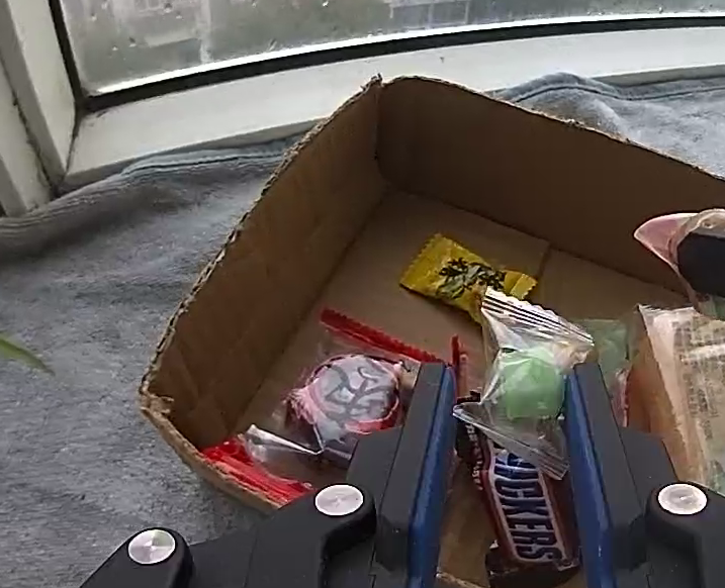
- What's the depth to the yellow sachet at x=462, y=274?
- approximately 24.5 centimetres
- How far off is the chocolate bar at x=528, y=511 from whoever took this picture?
- approximately 17.1 centimetres
- How much extra depth does the cardboard box at x=280, y=259 have over the green sweet at x=528, y=385?
- approximately 10.3 centimetres
- Less than 40 centimetres from the camera: is that where the grey blanket at x=17, y=461 is?
- yes
- If you measured from the camera, would the surface at x=265, y=529 or the surface at x=621, y=360 be closer?
- the surface at x=265, y=529
